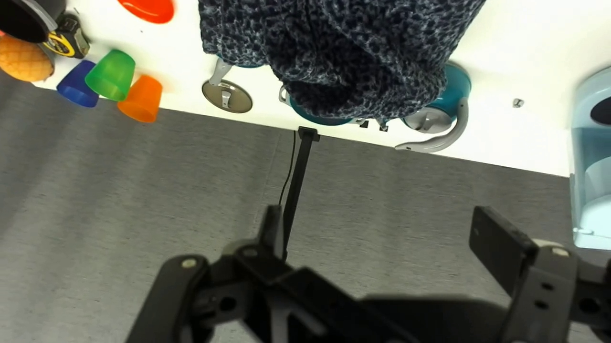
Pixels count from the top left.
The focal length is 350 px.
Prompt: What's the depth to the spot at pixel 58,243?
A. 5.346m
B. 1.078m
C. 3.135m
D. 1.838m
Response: B

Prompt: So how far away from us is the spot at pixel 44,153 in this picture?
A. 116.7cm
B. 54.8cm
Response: A

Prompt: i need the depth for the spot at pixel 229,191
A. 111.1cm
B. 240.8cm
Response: A

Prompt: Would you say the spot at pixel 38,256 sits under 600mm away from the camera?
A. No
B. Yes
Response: A

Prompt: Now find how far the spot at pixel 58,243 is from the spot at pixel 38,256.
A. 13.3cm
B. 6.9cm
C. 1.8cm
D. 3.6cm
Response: B

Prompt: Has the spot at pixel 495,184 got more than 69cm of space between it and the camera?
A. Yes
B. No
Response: A

